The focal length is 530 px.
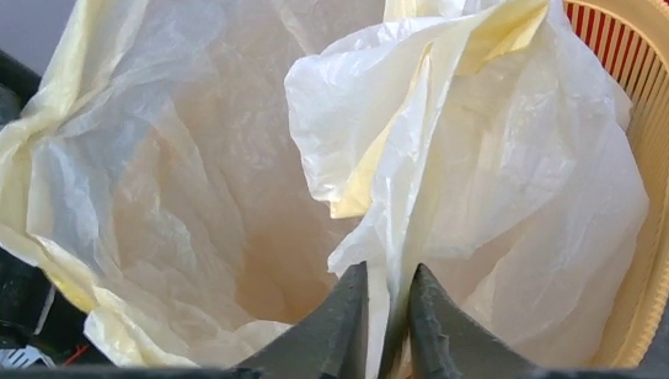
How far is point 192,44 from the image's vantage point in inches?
10.21

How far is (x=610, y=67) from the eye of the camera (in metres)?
0.279

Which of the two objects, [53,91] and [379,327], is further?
[53,91]

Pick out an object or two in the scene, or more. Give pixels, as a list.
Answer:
- trash bag (453, 164)

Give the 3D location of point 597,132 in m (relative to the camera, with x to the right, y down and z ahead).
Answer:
(0.093, -0.020, 0.180)

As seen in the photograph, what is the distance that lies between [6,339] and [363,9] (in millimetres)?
452

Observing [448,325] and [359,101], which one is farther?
[359,101]

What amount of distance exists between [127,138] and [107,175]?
2.0 centimetres

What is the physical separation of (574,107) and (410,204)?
0.084 metres

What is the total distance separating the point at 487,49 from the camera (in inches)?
6.07

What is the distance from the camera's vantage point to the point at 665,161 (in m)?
0.217

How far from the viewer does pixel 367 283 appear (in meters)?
0.126

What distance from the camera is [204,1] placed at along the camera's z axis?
0.255 m

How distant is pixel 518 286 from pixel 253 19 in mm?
169

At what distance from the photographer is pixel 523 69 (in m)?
0.166

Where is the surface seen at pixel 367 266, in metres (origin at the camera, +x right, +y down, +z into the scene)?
(0.009, 0.020, 0.135)

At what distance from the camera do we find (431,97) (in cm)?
13.8

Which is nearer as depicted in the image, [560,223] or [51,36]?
[560,223]
